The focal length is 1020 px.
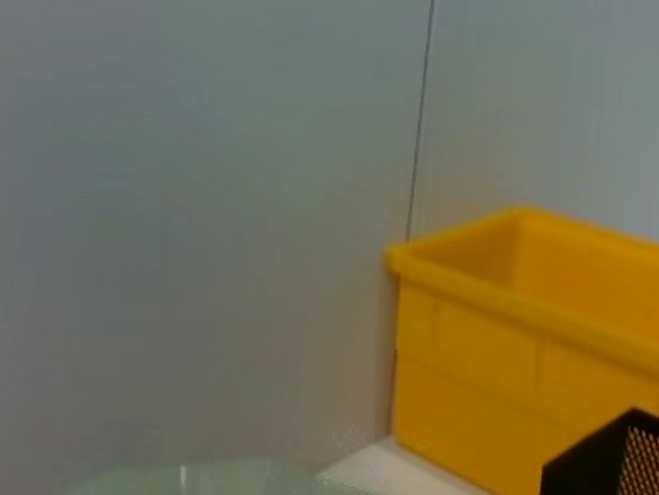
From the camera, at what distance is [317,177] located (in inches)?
19.62

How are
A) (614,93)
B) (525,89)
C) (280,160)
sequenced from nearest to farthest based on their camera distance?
(280,160)
(525,89)
(614,93)

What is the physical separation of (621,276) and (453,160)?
0.120 metres

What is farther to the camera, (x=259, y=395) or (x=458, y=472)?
(x=458, y=472)

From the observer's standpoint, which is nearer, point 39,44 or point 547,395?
point 39,44

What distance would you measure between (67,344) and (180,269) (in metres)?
0.061

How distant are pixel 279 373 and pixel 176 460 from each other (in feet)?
0.231

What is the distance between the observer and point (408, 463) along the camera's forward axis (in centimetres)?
58.6

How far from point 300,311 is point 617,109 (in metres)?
0.324

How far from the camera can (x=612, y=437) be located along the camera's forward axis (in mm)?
422

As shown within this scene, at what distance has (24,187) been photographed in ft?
1.221

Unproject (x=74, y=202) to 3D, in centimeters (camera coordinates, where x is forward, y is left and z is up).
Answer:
(39.1, 9.9, 1.7)

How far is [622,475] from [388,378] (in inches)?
7.09

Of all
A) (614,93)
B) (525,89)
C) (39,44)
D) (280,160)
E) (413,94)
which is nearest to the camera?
(39,44)

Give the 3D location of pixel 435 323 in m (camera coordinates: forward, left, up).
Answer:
(0.554, -0.056, -0.040)

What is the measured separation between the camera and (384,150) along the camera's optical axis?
1.751 feet

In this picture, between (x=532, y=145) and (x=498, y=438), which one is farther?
(x=532, y=145)

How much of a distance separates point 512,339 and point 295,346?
4.24 inches

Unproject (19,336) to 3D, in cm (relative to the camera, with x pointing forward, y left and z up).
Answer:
(39.1, 12.0, -3.5)

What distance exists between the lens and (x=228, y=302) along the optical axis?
47.6 centimetres

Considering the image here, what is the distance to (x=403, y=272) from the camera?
55.1 centimetres

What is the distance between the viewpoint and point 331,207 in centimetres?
51.3

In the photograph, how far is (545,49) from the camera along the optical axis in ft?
2.058
